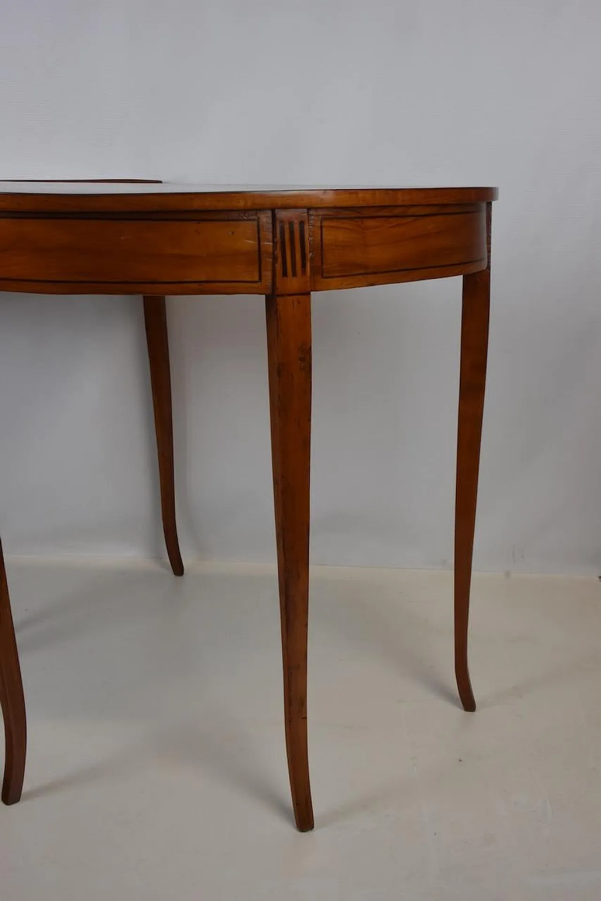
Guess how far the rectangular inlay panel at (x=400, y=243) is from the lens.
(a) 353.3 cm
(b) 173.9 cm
(b)
